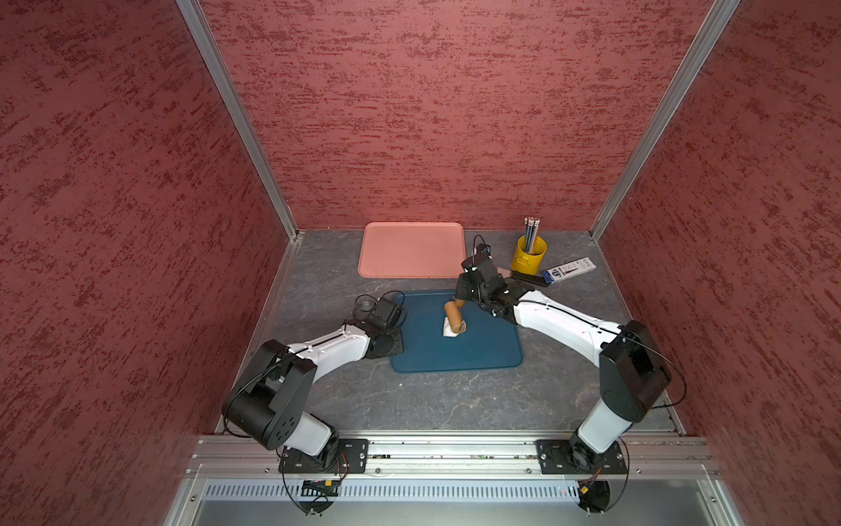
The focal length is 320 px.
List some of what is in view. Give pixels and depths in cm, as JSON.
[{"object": "metal dough scraper", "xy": [519, 276], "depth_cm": 107.8}, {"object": "aluminium front rail", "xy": [659, 458], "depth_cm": 77.1}, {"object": "pink tray", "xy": [394, 249], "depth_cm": 117.6}, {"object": "yellow cup", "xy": [523, 262], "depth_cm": 104.2}, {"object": "white blue pencil box", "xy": [556, 273], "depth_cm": 109.5}]
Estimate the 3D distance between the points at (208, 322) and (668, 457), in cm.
118.2
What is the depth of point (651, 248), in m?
0.970
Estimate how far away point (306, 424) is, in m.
0.562
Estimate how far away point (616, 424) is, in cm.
54.5
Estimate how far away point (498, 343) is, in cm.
93.7
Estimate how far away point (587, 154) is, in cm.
101.7
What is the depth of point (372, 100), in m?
0.878
